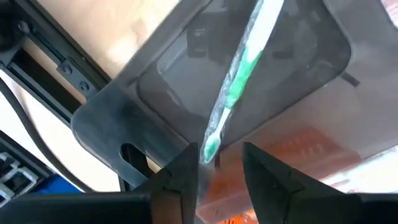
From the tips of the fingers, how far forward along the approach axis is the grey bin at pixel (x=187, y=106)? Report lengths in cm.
10cm.
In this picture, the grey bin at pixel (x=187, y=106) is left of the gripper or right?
Left.
